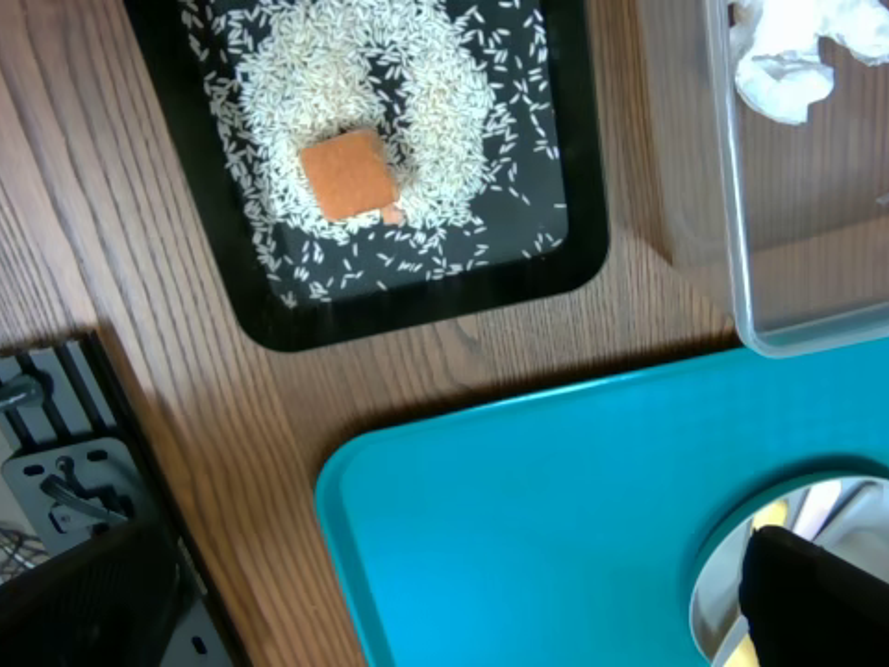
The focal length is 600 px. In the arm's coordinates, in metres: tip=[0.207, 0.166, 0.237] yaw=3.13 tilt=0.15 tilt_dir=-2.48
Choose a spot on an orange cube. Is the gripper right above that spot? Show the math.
Orange cube: pixel (343, 163)
Where the gripper would land: (404, 237)
Error right in the image: about -0.028 m
Error up in the image: about 0.040 m
Image right, in the arm's axes = (cos(yaw), sin(yaw)) = (cos(3.13), sin(3.13)) = (-1.000, 0.012)
Image up, in the arm's axes = (-sin(yaw), cos(yaw)) = (-0.012, -1.000)
Move = error right * image right + error up * image up = -0.028 * (-1.000, 0.012) + 0.040 * (-0.012, -1.000) = (0.028, -0.040) m
New position = tip + move = (0.207, 0.166) + (0.028, -0.040) = (0.235, 0.126) m
Distance to move = sqrt(0.028^2 + (-0.040)^2) = 0.049 m
Lined up (within 0.02 m)? 0.049 >= 0.02, so no
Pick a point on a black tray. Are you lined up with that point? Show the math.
Black tray: pixel (291, 330)
Where the gripper would land: (404, 237)
Error right in the image: about -0.061 m
Error up in the image: about -0.049 m
Image right, in the arm's axes = (cos(yaw), sin(yaw)) = (cos(3.13), sin(3.13)) = (-1.000, 0.012)
Image up, in the arm's axes = (-sin(yaw), cos(yaw)) = (-0.012, -1.000)
Move = error right * image right + error up * image up = -0.061 * (-1.000, 0.012) + (-0.049) * (-0.012, -1.000) = (0.062, 0.048) m
New position = tip + move = (0.207, 0.166) + (0.062, 0.048) = (0.269, 0.214) m
Distance to move = sqrt(0.062^2 + 0.048^2) = 0.078 m
Lined up (within 0.02 m)? 0.078 >= 0.02, so no
